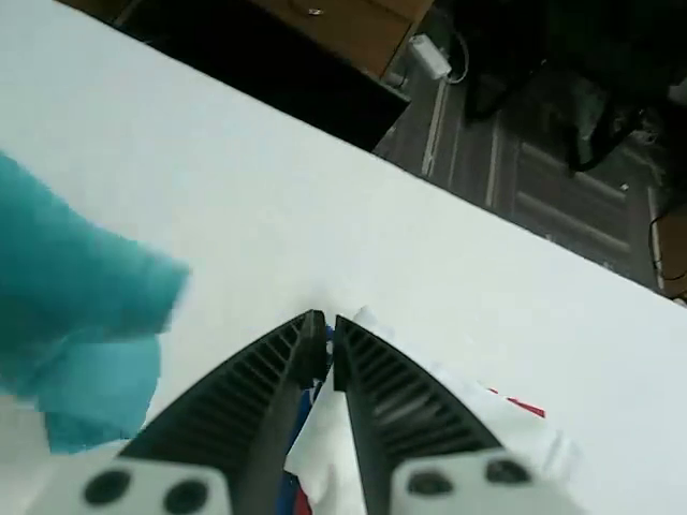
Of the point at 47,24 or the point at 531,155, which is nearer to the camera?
the point at 47,24

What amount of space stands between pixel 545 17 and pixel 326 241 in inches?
49.34

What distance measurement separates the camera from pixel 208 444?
8.5 centimetres

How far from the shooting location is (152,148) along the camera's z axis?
38.4 centimetres

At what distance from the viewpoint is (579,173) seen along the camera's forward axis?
1.690 metres

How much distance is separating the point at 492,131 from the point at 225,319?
4.814ft

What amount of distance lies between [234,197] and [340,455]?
0.716 feet

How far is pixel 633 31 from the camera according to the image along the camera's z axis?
55.27 inches

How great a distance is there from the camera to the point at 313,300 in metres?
0.375

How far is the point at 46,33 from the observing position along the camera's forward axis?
0.395m

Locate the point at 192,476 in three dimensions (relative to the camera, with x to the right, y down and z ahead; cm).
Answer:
(-2.5, 3.4, 7.4)

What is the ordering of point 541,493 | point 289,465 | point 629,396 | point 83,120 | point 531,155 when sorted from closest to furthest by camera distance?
point 541,493 < point 289,465 < point 83,120 < point 629,396 < point 531,155

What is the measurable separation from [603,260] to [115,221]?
1.540 m

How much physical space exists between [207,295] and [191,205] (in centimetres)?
7.5

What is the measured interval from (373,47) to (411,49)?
21.38 inches

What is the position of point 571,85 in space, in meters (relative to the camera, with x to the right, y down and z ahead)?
(0.833, -0.663, 1.866)

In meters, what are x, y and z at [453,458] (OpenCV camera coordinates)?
(0.016, 0.033, 0.080)

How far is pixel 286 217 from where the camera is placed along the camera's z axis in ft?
1.309

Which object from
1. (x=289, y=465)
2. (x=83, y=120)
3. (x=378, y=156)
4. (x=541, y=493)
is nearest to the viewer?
(x=541, y=493)

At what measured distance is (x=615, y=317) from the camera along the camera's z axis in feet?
1.573

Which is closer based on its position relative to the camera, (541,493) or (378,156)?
(541,493)

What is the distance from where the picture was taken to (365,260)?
0.408 m

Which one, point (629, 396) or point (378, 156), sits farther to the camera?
point (378, 156)
